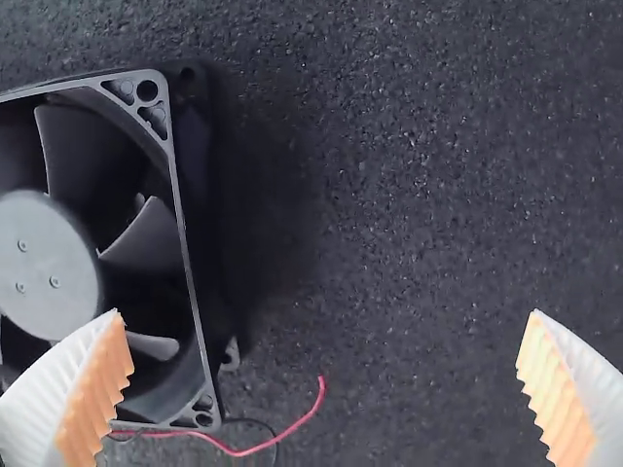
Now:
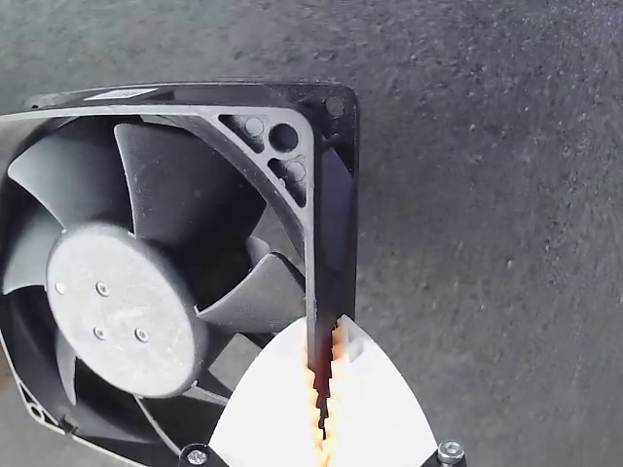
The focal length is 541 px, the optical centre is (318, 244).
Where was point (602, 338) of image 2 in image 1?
[506, 269]
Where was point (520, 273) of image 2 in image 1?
[378, 181]
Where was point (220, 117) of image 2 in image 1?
moved
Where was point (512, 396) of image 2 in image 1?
[388, 353]
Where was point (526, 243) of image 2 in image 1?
[382, 139]
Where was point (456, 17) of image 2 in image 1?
out of view
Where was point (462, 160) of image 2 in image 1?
[287, 33]
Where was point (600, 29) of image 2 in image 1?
out of view
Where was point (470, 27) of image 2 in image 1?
out of view
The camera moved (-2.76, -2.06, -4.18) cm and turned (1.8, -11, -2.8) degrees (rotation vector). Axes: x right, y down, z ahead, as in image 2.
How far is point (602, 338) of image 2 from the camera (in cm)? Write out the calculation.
In image 1: (506, 269)
Lens distortion: too large to triangulate
Depth by eye ≈ 17.3 cm
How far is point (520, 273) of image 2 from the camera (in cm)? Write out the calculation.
In image 1: (378, 181)
Lens distortion: too large to triangulate
Depth by eye ≈ 17.4 cm
